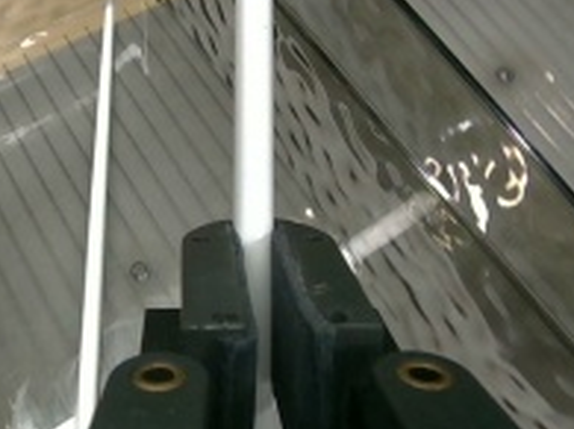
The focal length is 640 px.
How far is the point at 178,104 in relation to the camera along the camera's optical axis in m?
0.273

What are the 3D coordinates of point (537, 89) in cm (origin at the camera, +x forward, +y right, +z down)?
(30.0, 10.8, -5.5)

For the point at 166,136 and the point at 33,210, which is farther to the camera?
the point at 166,136

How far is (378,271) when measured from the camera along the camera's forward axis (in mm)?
240

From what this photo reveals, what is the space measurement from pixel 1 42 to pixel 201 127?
10.0cm

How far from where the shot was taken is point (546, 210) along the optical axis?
197 mm

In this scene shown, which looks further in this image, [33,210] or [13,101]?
[13,101]

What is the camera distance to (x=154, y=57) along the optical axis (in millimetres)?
282

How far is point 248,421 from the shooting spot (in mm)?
75

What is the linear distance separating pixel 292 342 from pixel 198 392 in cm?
2.0

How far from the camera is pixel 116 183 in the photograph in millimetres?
253

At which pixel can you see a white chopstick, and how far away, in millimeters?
(254, 54), 88 millimeters

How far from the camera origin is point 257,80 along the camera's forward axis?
88 mm

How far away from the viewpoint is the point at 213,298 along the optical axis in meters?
0.078

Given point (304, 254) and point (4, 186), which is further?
point (4, 186)

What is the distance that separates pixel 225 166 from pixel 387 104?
0.068m

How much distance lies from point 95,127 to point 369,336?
0.700ft

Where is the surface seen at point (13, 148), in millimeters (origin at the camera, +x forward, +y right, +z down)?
(255, -114, -28)
